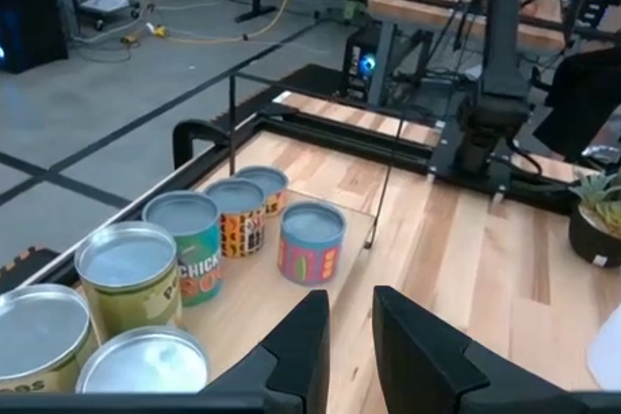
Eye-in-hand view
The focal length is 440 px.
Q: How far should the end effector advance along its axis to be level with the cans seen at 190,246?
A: That'd be 238mm.
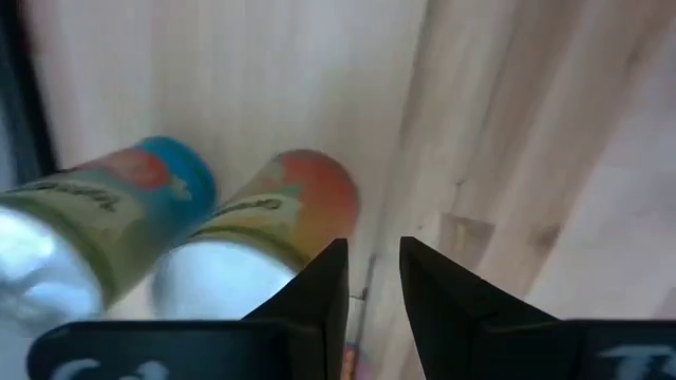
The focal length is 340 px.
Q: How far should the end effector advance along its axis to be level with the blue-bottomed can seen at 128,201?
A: That'd be 50mm.
